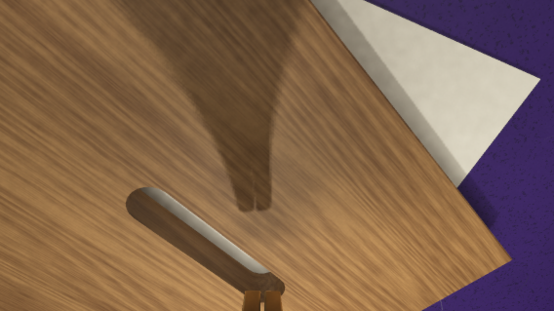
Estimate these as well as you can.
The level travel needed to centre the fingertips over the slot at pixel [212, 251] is 0.6 inches.
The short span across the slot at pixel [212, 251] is 0.6 inches.
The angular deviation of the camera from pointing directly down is 33 deg.
